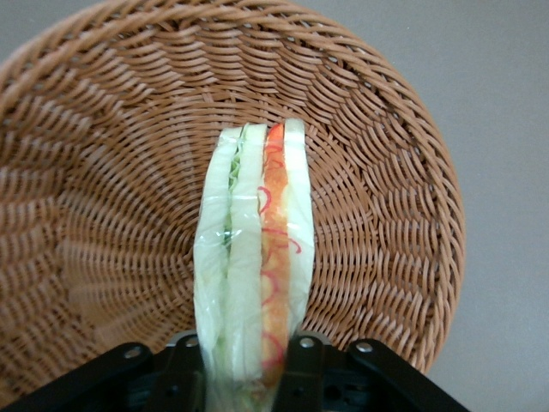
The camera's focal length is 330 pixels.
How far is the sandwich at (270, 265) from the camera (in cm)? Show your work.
Actual span ≈ 4.8 cm
Edges: (194, 265), (312, 265)
Span in the image = 312 − 194 = 118 px
Depth = focal length × actual span ÷ span in the image = 330 × 4.8 ÷ 118 = 13.4 cm
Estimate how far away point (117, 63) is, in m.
0.180
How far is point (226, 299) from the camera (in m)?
0.125
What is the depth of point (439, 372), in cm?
27.0
